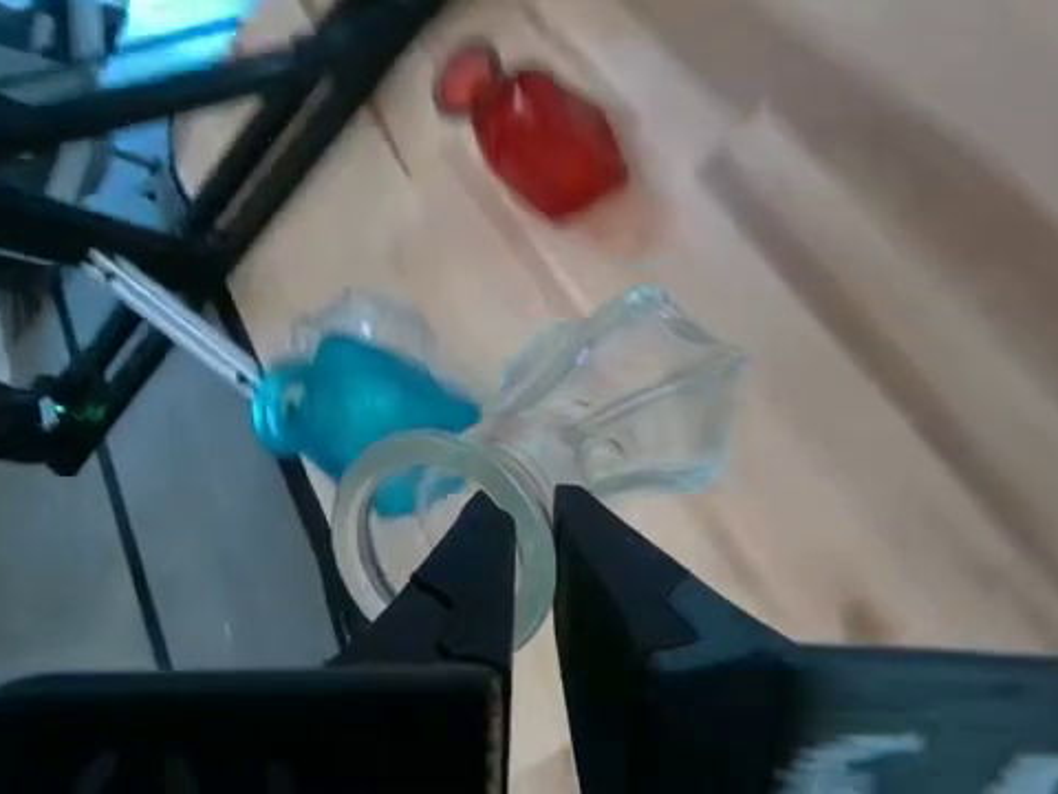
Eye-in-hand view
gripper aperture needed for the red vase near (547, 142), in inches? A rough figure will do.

~2 in

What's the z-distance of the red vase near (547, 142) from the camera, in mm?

~355 mm

